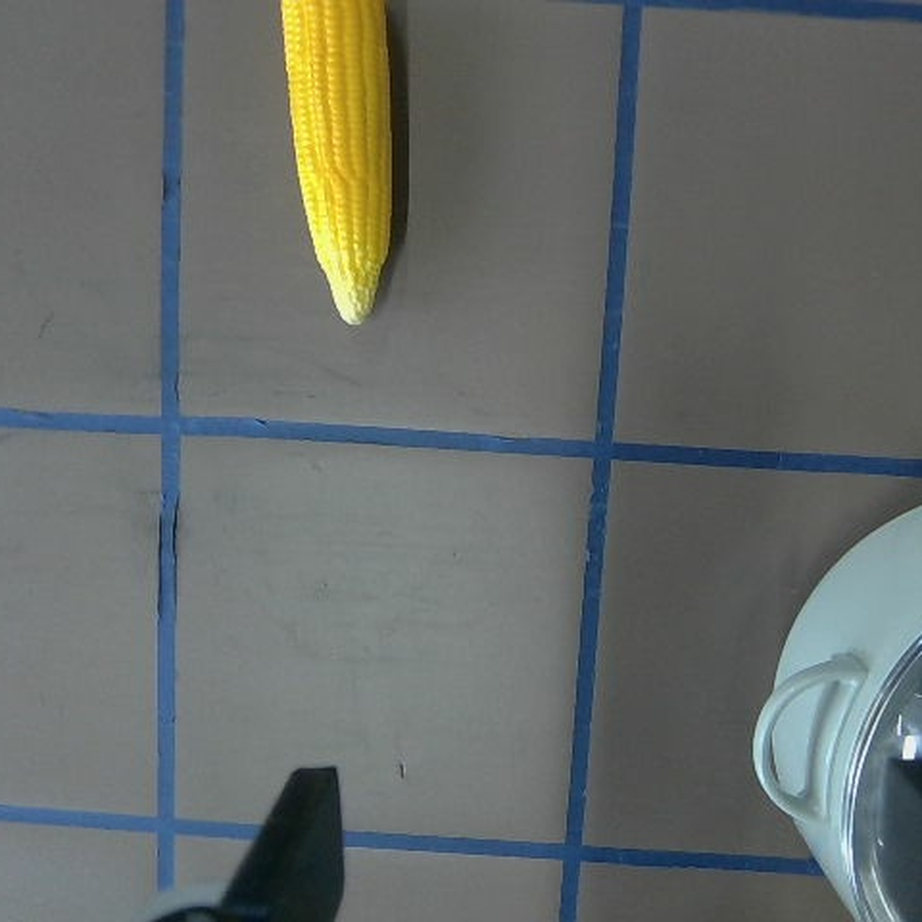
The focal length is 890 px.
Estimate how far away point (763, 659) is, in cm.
50.3
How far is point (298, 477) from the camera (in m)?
0.495
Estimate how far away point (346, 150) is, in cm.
43.4
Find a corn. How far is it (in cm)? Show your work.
Position in the image: (331, 37)
Endpoints: (297, 164), (391, 156)
Size in the image = sqrt((391 - 297)^2 + (164 - 156)^2) = 94 px
Actual size ≈ 4.6 cm
Depth = focal length * actual size / size in the image = 890 * 4.6 / 94 = 43.6 cm
